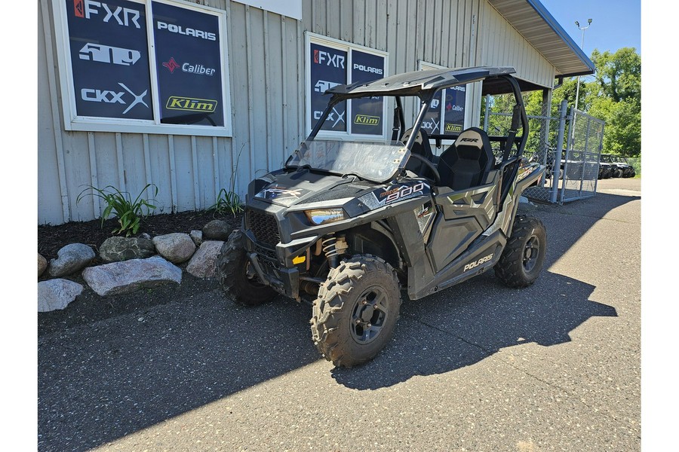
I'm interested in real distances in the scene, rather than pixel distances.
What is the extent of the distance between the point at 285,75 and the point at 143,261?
138 inches

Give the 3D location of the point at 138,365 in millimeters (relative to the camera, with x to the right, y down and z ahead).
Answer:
(-1437, 1000, 2877)

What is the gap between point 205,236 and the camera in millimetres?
4730

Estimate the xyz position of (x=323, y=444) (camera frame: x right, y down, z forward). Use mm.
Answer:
(-87, 1167, 2150)

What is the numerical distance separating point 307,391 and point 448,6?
8.89 metres

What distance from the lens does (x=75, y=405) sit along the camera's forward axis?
2.45 meters

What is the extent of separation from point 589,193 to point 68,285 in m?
13.2

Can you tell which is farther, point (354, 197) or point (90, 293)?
point (90, 293)

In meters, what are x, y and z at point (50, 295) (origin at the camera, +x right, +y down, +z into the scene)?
(-2.48, 0.60, 3.46)

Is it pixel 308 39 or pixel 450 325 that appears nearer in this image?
pixel 450 325

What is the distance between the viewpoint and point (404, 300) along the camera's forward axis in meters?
4.02

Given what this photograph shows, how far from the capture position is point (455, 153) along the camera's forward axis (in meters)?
4.35

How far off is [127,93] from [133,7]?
0.97 m

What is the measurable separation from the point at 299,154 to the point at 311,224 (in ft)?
3.94

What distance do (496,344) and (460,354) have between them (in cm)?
37

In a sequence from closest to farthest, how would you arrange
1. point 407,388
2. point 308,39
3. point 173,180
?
point 407,388 → point 173,180 → point 308,39

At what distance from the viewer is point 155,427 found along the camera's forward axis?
2.27 meters

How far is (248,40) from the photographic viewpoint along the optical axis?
5.54 metres

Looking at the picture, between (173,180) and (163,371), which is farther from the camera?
(173,180)

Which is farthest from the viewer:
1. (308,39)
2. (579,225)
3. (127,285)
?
(579,225)

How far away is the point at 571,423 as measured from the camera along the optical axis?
232 cm

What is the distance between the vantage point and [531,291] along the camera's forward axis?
437cm

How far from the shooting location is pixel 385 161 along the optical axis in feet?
10.3
